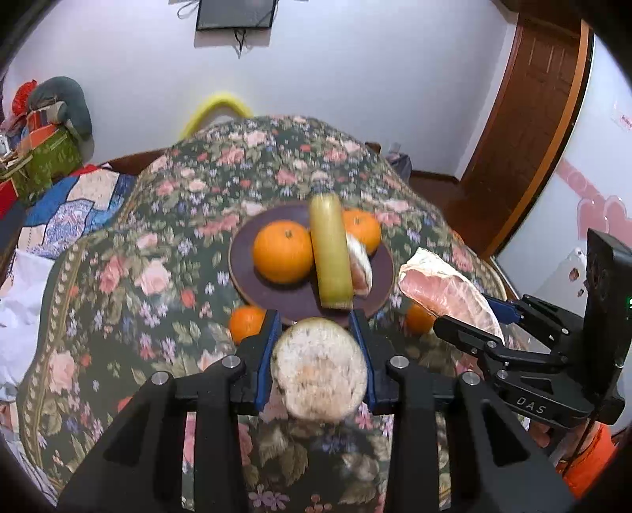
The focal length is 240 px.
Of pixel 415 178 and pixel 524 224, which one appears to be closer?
pixel 524 224

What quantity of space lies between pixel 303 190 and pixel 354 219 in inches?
8.01

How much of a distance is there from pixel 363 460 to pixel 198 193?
468 mm

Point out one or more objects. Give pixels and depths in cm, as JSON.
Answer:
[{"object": "pomelo wedge", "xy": [360, 268], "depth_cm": 25.0}, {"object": "dark plate", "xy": [253, 284], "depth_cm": 24.5}, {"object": "floral worktop", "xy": [119, 284], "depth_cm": 20.2}]

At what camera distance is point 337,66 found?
3.676 ft

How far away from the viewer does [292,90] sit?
1.19 m

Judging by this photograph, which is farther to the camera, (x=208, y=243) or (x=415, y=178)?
(x=415, y=178)

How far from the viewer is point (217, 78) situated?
0.99m

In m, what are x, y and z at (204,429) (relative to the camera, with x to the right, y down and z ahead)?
(-0.029, 0.046, 0.046)

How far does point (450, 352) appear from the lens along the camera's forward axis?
8.71 inches

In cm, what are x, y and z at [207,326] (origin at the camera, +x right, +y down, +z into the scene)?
(-10.3, 6.8, 20.7)

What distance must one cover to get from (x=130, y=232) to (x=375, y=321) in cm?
33.9

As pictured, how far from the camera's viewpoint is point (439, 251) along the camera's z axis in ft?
1.18

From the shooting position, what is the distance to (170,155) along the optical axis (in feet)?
1.66

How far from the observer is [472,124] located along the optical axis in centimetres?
163.4

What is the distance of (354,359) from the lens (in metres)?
0.08

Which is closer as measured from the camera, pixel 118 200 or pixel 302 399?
pixel 302 399

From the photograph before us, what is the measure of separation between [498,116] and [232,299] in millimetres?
2355
